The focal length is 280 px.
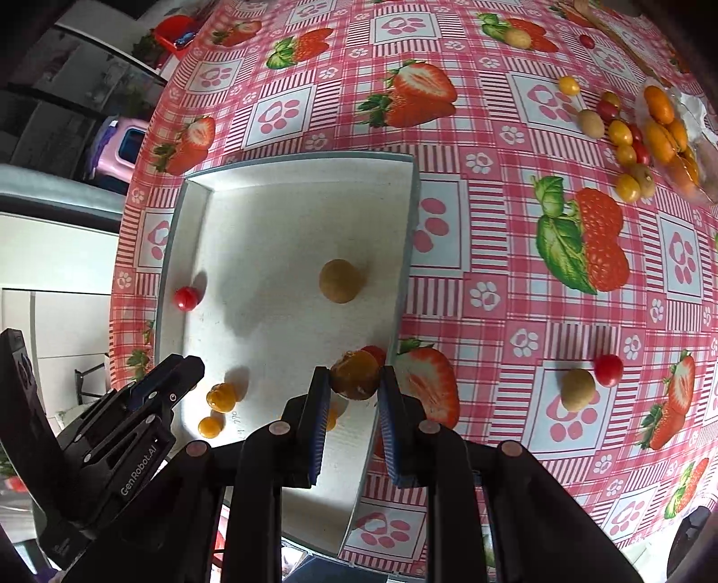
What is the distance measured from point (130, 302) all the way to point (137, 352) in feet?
0.181

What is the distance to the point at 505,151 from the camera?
15.1 centimetres

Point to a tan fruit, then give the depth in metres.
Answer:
(578, 389), 0.119 metres

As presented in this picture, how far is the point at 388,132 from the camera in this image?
0.585 ft

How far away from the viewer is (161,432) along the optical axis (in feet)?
0.332

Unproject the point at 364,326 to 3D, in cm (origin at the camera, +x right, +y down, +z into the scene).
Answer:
(0.8, 1.3, 17.8)

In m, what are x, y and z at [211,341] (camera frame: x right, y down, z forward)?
(-0.124, 0.031, 0.220)

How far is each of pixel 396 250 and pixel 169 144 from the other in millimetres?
296

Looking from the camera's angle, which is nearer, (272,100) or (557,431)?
(557,431)

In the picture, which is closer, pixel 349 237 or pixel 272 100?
pixel 349 237

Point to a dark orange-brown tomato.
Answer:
(355, 375)

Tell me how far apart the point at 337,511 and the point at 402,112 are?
12.78 inches

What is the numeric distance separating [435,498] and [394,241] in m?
0.150

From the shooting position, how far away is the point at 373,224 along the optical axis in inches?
7.01

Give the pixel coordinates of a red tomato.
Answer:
(608, 370)

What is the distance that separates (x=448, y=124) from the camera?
0.540 ft

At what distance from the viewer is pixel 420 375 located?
0.170 metres

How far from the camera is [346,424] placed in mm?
180

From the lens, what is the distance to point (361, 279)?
0.588 ft

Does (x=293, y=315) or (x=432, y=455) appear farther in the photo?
(x=293, y=315)
